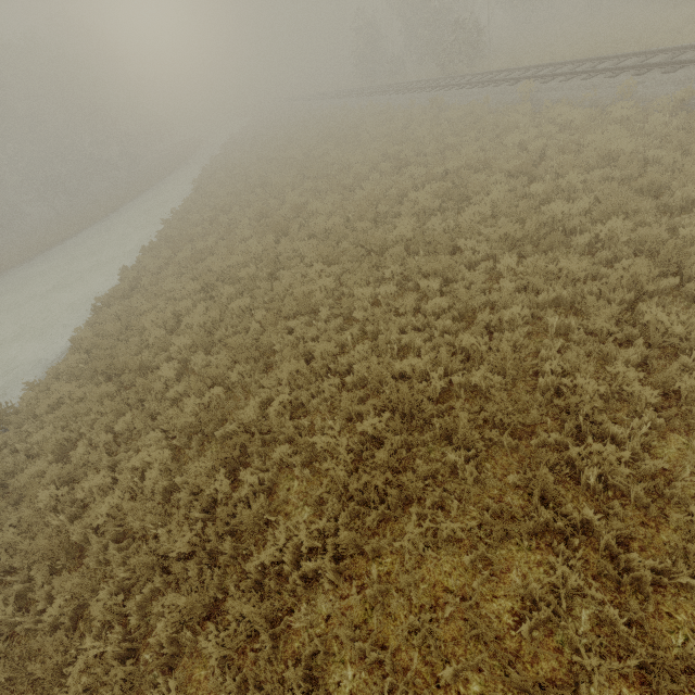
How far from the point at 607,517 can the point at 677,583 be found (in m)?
0.75

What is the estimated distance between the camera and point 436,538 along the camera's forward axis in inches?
178

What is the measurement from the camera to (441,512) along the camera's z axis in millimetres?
4730

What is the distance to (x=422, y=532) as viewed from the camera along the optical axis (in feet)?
15.2

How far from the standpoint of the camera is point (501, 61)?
22000 millimetres

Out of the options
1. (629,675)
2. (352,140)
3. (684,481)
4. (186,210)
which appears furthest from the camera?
(186,210)

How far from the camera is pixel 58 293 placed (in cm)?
1994

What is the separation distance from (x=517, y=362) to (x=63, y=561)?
814 centimetres

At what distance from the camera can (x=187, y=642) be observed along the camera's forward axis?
4.44 metres

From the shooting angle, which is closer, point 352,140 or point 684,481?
point 684,481

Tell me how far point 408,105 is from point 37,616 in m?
27.1

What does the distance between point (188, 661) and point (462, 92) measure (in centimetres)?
2473

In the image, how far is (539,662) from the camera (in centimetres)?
345

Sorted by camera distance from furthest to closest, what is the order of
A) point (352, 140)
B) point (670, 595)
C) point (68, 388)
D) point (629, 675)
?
point (352, 140) → point (68, 388) → point (670, 595) → point (629, 675)

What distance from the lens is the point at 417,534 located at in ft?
13.9

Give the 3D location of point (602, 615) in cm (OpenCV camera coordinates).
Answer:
(251, 264, 342)

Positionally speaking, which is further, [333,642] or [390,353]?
[390,353]

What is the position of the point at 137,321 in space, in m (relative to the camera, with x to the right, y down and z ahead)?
(-7.23, -0.88, 11.95)

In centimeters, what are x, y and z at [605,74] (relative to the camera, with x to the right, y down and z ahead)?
(1000, -1059, 1347)

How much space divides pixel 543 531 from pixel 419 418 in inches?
86.7

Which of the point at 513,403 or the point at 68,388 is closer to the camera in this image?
the point at 513,403

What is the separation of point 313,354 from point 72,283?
66.9 ft

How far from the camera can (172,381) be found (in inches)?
330
